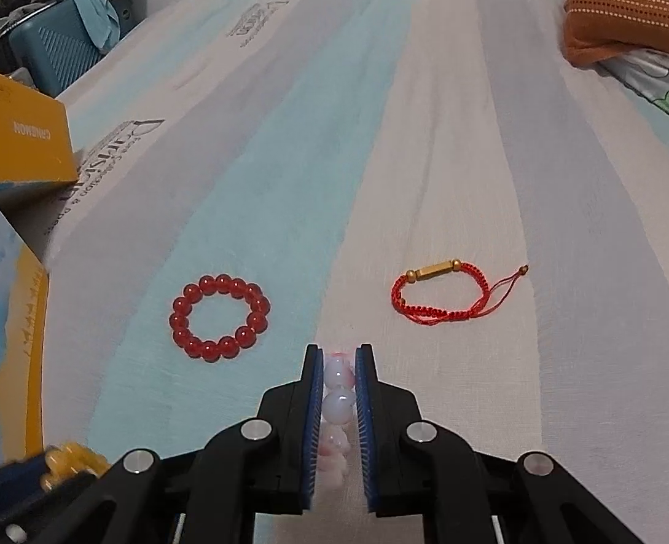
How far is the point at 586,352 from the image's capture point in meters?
0.216

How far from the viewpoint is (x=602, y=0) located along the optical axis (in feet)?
1.358

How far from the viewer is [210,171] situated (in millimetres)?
388

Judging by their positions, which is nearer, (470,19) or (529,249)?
(529,249)

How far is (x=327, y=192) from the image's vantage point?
0.345 meters

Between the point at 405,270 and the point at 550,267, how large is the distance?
119 mm

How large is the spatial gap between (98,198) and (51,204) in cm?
9.1

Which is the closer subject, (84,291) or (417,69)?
(84,291)

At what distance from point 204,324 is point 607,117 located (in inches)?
23.88

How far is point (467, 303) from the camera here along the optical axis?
25.3 centimetres

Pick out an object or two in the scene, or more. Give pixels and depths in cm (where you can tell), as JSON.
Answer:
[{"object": "pale pink bead bracelet", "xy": [337, 406]}, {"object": "red bead bracelet", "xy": [220, 316]}, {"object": "gold tube", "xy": [434, 271], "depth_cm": 26.6}]

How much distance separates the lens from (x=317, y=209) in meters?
0.330

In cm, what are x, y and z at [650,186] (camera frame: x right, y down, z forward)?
(37.6, -10.0, 32.5)

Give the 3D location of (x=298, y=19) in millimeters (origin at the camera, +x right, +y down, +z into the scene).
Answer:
(-85, -581, 730)

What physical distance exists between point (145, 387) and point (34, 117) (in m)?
0.344

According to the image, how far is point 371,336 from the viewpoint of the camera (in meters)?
0.243

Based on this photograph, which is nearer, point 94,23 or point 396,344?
point 396,344

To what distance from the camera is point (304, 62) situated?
57.7cm
